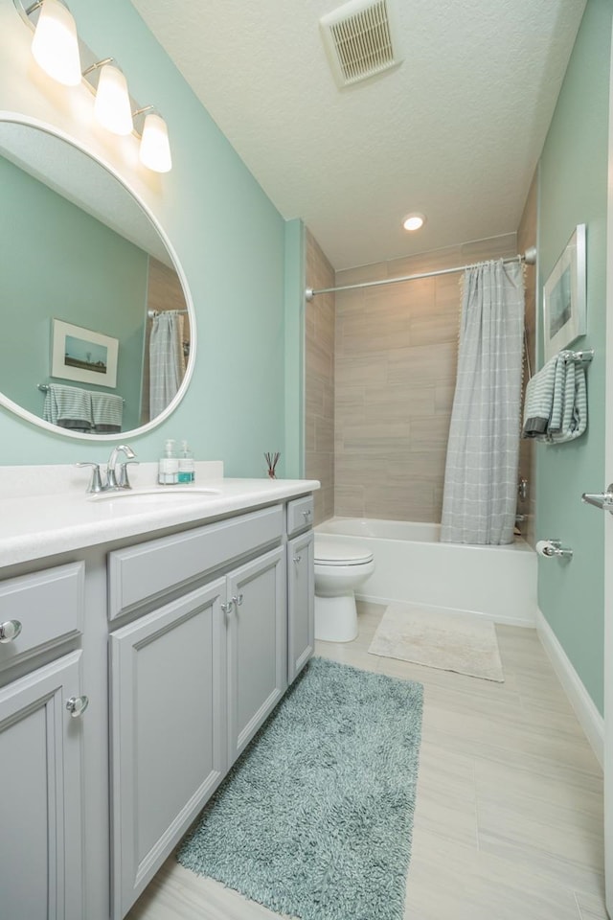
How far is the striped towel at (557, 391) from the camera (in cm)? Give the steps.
Opposite edges: (560, 351), (560, 444)
Physical size ≈ 33.9 cm
Size in pixels = 444 − 351 = 93 px
Focal length ≈ 360 px
Distance = focal length × physical size / size in pixels = 360 × 33.9 / 93 = 131.2 cm
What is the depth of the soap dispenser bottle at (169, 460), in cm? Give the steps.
Opposite edges: (169, 439), (167, 486)
Physical size ≈ 17.0 cm
Size in pixels = √((169 − 167)² + (486 − 439)²) = 47 px
Distance = focal length × physical size / size in pixels = 360 × 17.0 / 47 = 130.2 cm
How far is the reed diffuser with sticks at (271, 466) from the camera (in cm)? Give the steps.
Opposite edges: (272, 452), (272, 478)
Physical size ≈ 16.0 cm
Size in pixels = 478 − 452 = 26 px
Distance = focal length × physical size / size in pixels = 360 × 16.0 / 26 = 221.5 cm
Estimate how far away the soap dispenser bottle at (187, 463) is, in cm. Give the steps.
Opposite edges: (185, 441), (183, 484)
Physical size ≈ 16.5 cm
Size in pixels = √((185 − 183)² + (484 − 441)²) = 43 px
Distance = focal length × physical size / size in pixels = 360 × 16.5 / 43 = 138.1 cm
